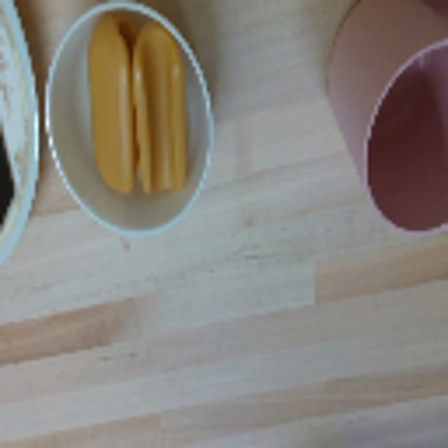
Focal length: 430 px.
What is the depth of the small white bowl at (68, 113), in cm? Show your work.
Real span ≈ 11.1 cm
Edges: (47, 120), (211, 120)
Apparent span = 211 − 47 = 164 px
Depth = focal length × real span / apparent span = 430 × 11.1 / 164 = 29.1 cm
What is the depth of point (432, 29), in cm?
23.7
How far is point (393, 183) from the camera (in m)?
0.275
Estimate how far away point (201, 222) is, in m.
0.357
